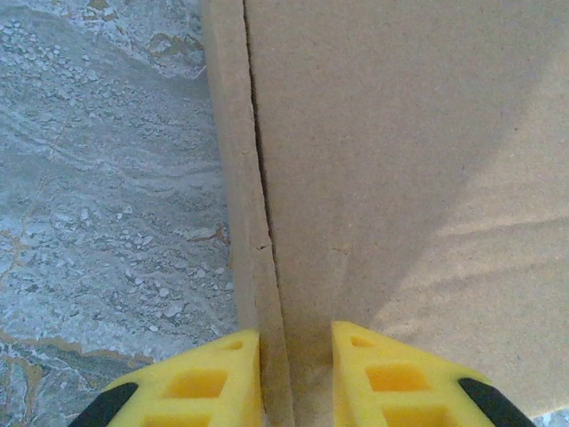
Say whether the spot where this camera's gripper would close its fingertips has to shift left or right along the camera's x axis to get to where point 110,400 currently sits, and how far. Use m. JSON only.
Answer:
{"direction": "left", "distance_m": 0.031}

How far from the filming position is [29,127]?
0.371 ft

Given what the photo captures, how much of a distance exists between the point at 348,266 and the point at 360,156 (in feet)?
0.136

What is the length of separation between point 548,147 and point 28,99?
8.01 inches

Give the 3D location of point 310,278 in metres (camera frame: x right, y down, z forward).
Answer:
(0.008, 0.023, 0.125)

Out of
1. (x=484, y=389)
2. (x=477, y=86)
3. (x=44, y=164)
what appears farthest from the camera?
(x=477, y=86)

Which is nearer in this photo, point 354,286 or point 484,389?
point 484,389

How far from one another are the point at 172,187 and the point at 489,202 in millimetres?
128

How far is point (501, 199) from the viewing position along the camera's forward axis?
0.482ft

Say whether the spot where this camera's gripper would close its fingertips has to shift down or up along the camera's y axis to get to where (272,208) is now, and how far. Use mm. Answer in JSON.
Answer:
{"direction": "up", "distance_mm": 37}

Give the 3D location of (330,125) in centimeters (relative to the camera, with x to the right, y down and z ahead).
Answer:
(1.5, -3.2, 12.8)

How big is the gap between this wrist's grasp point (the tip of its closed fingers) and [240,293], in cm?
4.5

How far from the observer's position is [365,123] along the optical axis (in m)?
0.131

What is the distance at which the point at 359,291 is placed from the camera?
0.131 m

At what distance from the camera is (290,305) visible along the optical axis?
122 millimetres

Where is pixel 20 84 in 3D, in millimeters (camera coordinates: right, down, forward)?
(-87, -42, 112)

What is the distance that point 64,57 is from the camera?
11.6 cm

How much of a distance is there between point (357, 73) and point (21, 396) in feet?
0.529

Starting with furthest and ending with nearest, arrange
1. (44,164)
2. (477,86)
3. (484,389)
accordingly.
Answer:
(477,86) → (44,164) → (484,389)

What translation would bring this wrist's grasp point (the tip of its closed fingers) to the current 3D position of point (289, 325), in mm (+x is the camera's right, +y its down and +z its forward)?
(-1, 4, 29)

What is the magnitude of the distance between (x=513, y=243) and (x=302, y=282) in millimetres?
96

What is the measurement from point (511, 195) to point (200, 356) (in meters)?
0.142

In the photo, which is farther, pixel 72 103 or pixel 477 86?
pixel 477 86

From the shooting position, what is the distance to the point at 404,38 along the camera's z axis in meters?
0.135

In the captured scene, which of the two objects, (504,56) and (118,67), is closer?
(118,67)

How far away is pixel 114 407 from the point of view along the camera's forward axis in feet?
0.185

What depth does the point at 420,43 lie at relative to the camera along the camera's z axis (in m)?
0.136
